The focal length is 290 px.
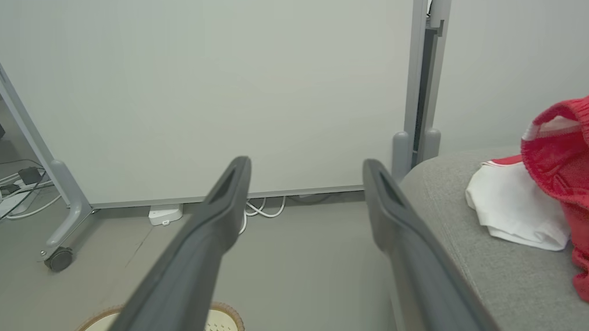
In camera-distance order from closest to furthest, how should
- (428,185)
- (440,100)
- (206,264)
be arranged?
(206,264), (428,185), (440,100)

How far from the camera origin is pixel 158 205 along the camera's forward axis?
0.93 metres

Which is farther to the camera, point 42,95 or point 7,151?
point 7,151

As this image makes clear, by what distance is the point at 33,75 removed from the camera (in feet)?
2.22

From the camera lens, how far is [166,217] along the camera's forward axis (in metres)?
0.90

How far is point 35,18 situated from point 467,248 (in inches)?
35.54

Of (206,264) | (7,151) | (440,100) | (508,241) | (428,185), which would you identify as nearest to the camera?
(206,264)

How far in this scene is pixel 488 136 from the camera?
70.2cm

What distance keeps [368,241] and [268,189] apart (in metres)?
0.31

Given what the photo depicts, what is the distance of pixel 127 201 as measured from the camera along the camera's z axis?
88.9 centimetres

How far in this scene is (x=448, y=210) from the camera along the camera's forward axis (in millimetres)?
339

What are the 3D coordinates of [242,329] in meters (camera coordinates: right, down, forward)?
(-0.078, 0.246, 0.438)

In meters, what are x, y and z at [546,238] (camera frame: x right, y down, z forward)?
(0.240, 0.070, 0.255)

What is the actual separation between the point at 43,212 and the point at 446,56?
1.36m

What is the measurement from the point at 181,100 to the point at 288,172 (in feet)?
1.07

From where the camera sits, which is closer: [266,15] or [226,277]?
[266,15]

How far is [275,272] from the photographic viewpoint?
706 mm

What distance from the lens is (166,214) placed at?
2.933 ft

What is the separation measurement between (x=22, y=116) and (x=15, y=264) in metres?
0.44

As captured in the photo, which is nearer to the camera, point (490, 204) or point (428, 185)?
point (490, 204)

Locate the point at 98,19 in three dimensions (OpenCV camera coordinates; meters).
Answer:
(-0.420, -0.312, 0.598)

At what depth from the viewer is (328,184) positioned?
0.81 metres

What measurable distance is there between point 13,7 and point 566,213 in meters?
1.00
